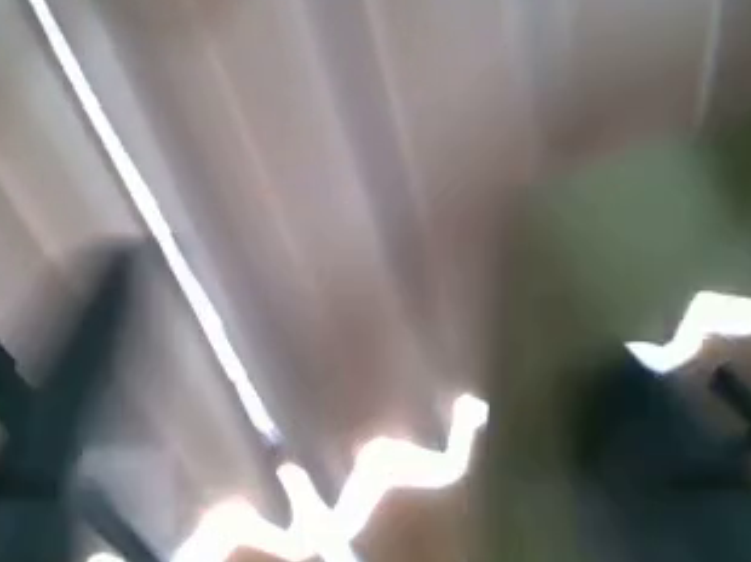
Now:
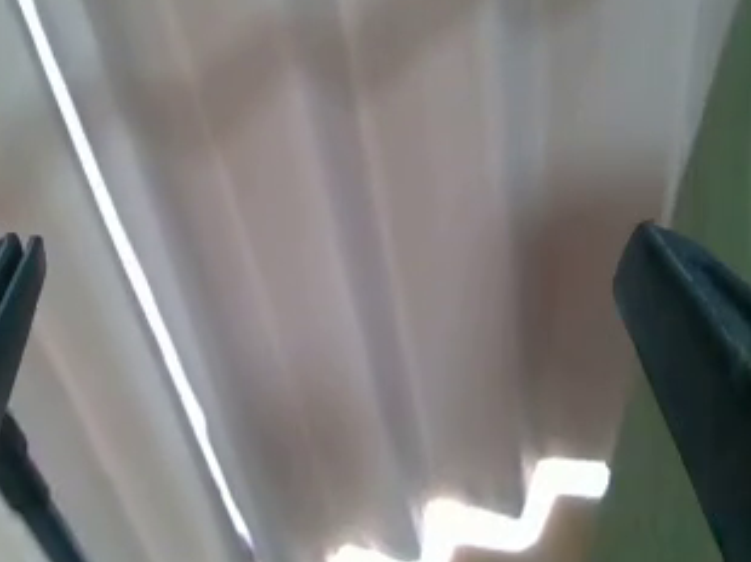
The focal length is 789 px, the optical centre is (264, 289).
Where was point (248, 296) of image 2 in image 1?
[254, 191]
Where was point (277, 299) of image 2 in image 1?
[285, 192]
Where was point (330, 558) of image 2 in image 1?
[358, 451]
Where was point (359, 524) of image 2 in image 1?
[387, 419]
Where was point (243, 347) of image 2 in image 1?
[254, 245]
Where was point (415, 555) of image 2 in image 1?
[442, 446]
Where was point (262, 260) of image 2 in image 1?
[266, 152]
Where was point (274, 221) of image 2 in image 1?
[275, 109]
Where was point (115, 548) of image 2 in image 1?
[144, 452]
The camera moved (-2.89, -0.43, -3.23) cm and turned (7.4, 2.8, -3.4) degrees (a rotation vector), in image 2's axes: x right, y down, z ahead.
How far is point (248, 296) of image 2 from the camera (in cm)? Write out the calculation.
In image 1: (254, 191)
Lens distortion: small
Without the rotation = (254, 191) rotated by (-7.4, -2.8, 3.4) degrees = (218, 292)
Disparity in x = 218 - 248 = -30 px
Pixels from centre = 218 - 264 = -46 px
Depth = (focal length × move right - pixels from centre × move ahead) / disparity = (789 × (-2.89) - (-46) × (-3.23)) / (-30) = (-2280.21 - 148.58) / (-30) = -2428.79 / (-30) = 81.0 cm
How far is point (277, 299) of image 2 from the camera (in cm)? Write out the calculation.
In image 1: (285, 192)
Lens distortion: small
Without the rotation = (285, 192) rotated by (-7.4, -2.8, 3.4) degrees = (249, 295)
Disparity in x = 249 - 277 = -28 px
Pixels from centre = 249 - 264 = -15 px
Depth = (focal length × move right - pixels from centre × move ahead) / disparity = (789 × (-2.89) - (-15) × (-3.23)) / (-28) = (-2280.21 - 48.45) / (-28) = -2328.66 / (-28) = 83.2 cm
